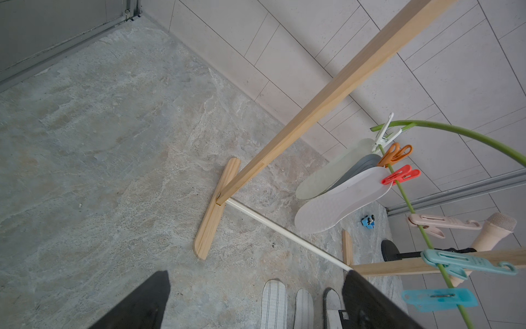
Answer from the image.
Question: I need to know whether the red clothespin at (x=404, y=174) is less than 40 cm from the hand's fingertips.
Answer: yes

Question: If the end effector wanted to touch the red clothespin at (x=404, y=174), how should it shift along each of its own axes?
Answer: right 22.7 cm, down 4.0 cm, forward 18.5 cm

